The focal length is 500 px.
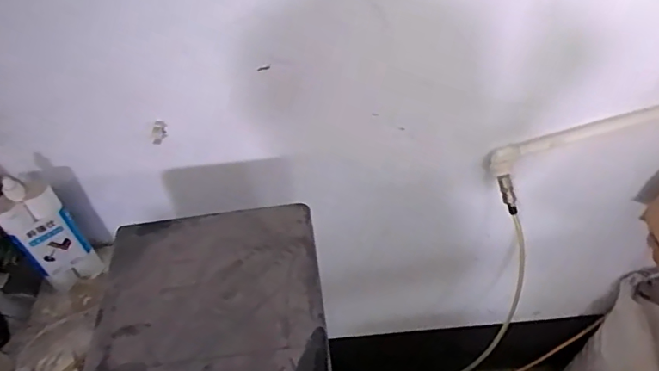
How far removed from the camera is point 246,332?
62.1 cm

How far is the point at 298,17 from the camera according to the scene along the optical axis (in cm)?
73.1

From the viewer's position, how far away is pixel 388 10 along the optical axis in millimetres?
744

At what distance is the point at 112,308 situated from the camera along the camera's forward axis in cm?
66.9

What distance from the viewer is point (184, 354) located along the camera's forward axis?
23.73 inches

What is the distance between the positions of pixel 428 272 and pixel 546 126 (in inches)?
18.20

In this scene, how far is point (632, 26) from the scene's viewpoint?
789 millimetres

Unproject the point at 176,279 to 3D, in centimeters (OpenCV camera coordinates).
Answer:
(-21.2, 13.0, 67.6)

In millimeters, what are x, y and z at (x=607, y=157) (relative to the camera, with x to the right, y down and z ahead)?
(597, -60, 1092)

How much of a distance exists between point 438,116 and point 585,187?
0.478 metres

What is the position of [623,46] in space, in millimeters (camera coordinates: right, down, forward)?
(461, -217, 807)

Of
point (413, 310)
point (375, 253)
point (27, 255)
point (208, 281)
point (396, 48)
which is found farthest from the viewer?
point (413, 310)

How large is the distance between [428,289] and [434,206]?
31.6 cm

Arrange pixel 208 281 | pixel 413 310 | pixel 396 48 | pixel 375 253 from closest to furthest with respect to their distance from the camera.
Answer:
pixel 208 281, pixel 396 48, pixel 375 253, pixel 413 310

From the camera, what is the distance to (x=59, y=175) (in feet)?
3.024

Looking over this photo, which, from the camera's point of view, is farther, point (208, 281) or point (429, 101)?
point (429, 101)

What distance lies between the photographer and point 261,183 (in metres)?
0.943

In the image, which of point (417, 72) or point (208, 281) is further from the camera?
point (417, 72)

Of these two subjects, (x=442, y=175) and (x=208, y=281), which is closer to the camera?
(x=208, y=281)

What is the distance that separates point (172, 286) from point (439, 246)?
643 mm

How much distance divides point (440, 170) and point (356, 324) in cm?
56.4

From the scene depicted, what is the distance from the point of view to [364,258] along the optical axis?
1.121m

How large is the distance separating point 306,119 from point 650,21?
21.79 inches
